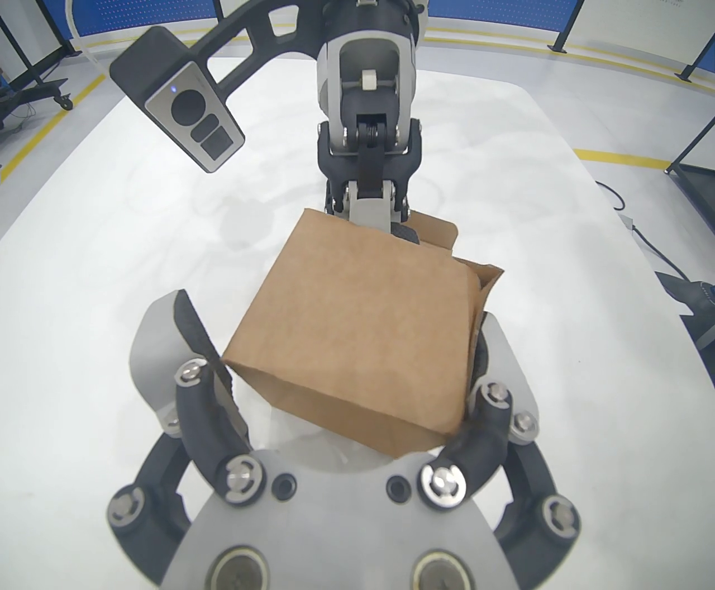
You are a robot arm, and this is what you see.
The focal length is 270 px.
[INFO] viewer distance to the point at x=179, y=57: 10.6 cm
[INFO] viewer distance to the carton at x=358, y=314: 10.0 cm
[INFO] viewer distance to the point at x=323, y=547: 4.8 cm
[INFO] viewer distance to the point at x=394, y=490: 5.8 cm
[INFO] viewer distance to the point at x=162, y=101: 11.5 cm
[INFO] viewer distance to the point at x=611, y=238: 24.3 cm
